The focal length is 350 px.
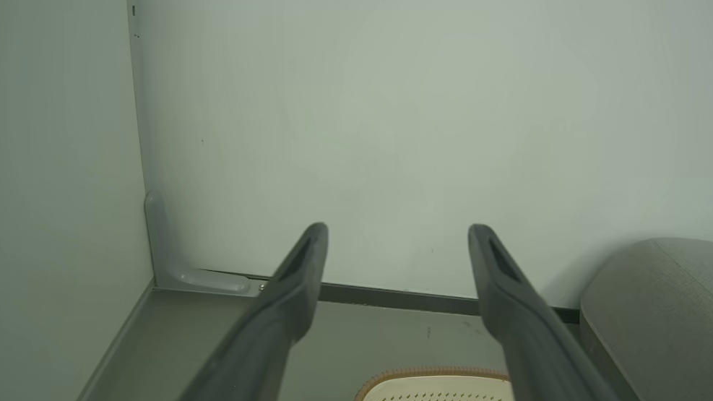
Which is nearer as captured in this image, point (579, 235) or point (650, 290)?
point (650, 290)

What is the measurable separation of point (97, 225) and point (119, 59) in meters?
0.212

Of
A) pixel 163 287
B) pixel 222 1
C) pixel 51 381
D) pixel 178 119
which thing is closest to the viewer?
pixel 51 381

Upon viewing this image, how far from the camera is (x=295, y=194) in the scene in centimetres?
64.6

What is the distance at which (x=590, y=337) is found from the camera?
674 mm

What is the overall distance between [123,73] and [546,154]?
65.8 centimetres

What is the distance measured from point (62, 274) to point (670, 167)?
976 millimetres

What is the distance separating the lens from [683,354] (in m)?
0.481

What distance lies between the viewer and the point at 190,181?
0.632m

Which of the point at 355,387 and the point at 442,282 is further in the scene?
the point at 442,282

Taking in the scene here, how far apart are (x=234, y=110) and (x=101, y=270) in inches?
11.45

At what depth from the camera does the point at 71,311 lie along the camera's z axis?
0.445m

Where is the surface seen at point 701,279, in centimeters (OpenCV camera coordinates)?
(59.3, 13.5, 51.1)

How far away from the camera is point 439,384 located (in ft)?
1.659

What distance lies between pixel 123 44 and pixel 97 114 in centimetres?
9.8

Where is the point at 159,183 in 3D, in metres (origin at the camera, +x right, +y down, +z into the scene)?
(-0.332, -0.027, 0.633)

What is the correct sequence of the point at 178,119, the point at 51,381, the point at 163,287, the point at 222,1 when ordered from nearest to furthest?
1. the point at 51,381
2. the point at 222,1
3. the point at 178,119
4. the point at 163,287

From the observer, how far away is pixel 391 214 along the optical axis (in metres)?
0.668

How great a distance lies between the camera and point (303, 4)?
1.643 feet

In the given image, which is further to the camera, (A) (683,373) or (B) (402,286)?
(B) (402,286)

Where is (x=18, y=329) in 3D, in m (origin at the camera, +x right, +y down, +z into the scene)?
(-0.339, 0.129, 0.364)

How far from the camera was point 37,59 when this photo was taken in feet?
1.137

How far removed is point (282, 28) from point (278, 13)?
19 millimetres
